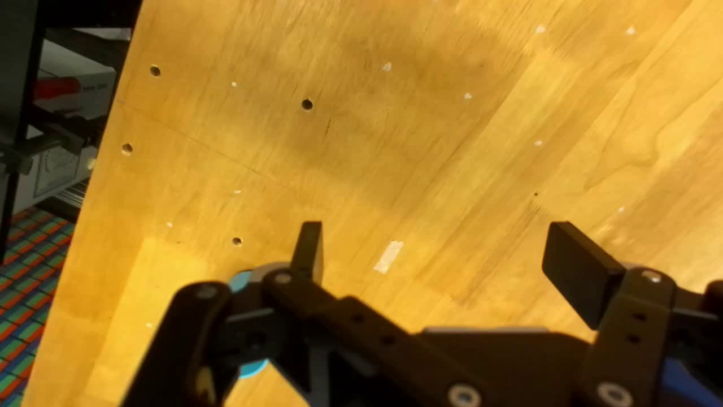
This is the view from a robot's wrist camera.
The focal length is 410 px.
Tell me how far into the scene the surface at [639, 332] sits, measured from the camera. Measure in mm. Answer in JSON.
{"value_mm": 86}

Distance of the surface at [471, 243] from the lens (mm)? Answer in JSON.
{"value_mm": 431}

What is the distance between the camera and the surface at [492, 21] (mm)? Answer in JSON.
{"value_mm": 348}

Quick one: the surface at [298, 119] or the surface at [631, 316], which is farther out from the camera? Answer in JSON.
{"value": "surface at [298, 119]"}

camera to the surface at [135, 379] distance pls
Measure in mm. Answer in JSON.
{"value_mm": 80}

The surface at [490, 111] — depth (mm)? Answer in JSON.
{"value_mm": 377}

